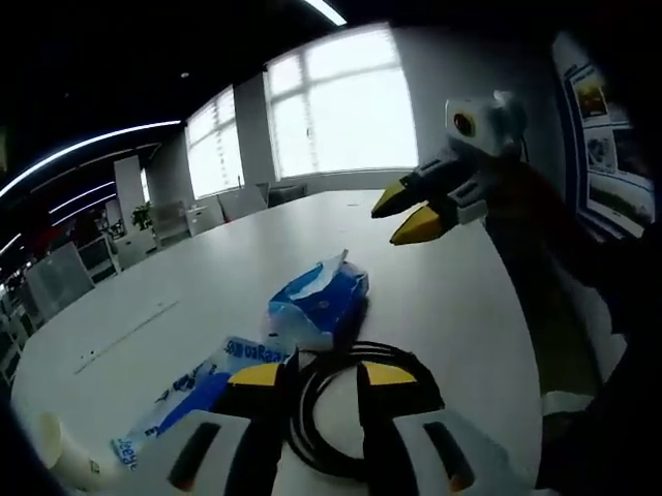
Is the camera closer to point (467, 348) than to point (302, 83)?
Yes.
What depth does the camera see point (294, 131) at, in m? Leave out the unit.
2.40
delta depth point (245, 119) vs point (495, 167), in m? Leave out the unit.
2.46
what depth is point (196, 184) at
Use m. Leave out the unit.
3.91
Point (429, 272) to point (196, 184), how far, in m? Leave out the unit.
4.95
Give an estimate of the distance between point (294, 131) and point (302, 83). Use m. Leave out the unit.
0.69
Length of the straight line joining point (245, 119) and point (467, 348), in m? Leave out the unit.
3.56
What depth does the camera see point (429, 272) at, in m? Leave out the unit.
0.37
